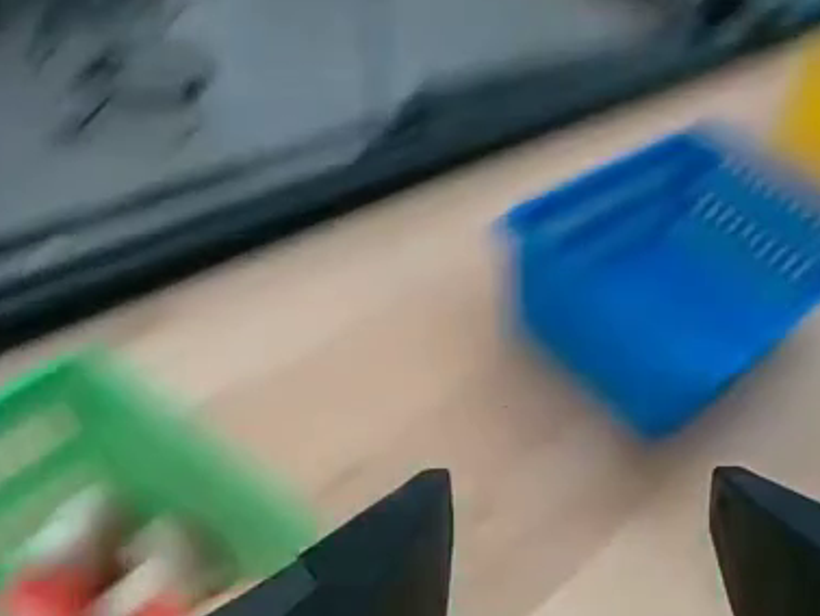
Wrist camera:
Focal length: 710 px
How far ahead, along the approach direction, is the green basket located at [11, 536] from the gripper fingers? Answer in inches. Digits only.
=> 3.6
Sideways move to line up with the green basket located at [11, 536], please. Answer in inches. Digits only. Positive means right.
=> -6.5
Looking at the wrist feed, should the fingers be moved up or down to point at the green basket located at [11, 536]?
=> down
